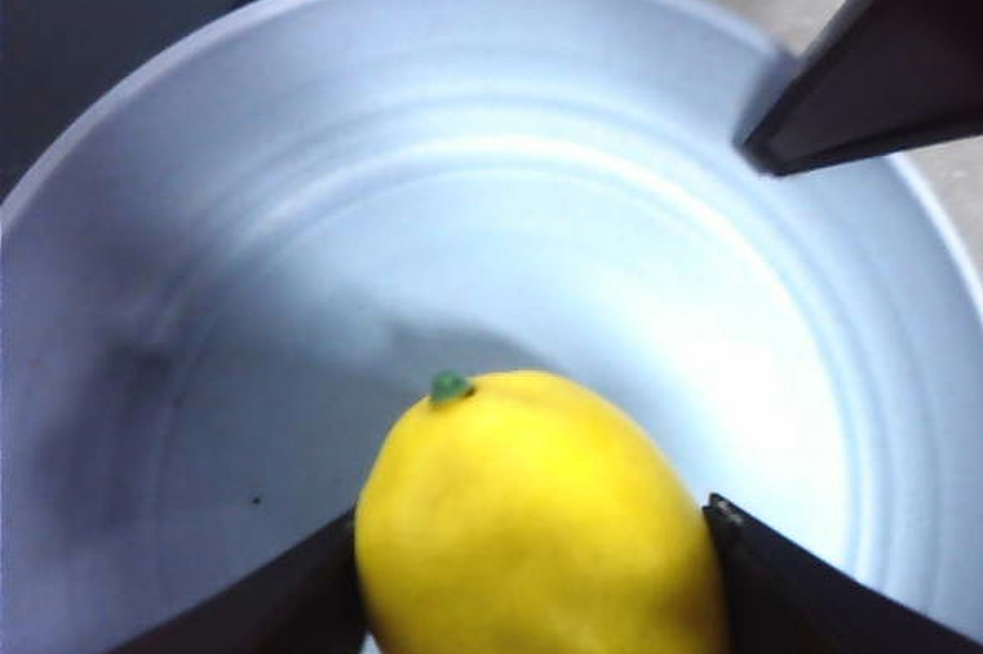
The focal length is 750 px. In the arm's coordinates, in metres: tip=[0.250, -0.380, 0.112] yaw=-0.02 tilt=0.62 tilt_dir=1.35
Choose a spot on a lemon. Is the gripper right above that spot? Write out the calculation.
Lemon: at (538, 568)
Spot straight below the gripper: (543, 521)
Error right in the image: about -0.005 m
Error up in the image: about -0.007 m
Image right, in the arm's axes = (cos(yaw), sin(yaw)) = (cos(-0.02), sin(-0.02)) = (1.000, -0.020)
Image up, in the arm's axes = (-sin(yaw), cos(yaw)) = (0.020, 1.000)
Move = error right * image right + error up * image up = -0.005 * (1.000, -0.020) + (-0.007) * (0.020, 1.000) = (-0.005, -0.007) m
Goal = tip + move = (0.250, -0.380) + (-0.005, -0.007) = (0.245, -0.387) m
Distance to move = sqrt((-0.005)^2 + (-0.007)^2) = 0.009 m
Lined up (within 0.02 m)? 0.009 < 0.02, so yes
